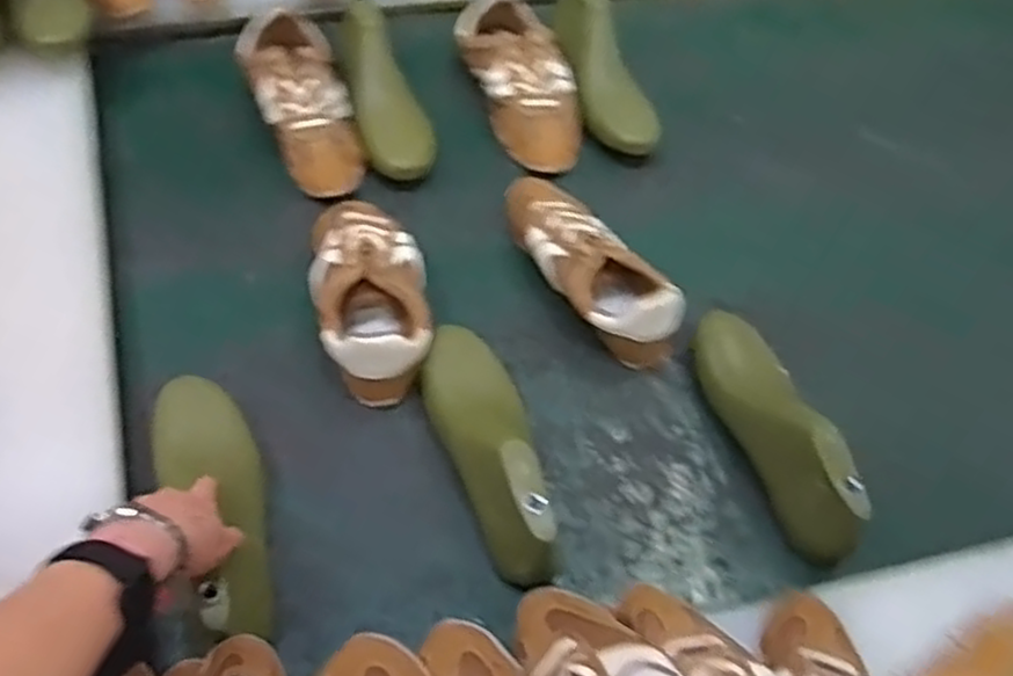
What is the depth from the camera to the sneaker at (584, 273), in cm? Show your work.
Edge pixels: (505, 195), (672, 346)
Physical span across the line of sight ≈ 23.0 cm
Span in pixels = √((672 - 505)² + (346 - 195)²) = 225 px
Focal length ≈ 860 px
Depth = focal length × physical span / span in pixels = 860 × 23.0 / 225 = 87.9 cm
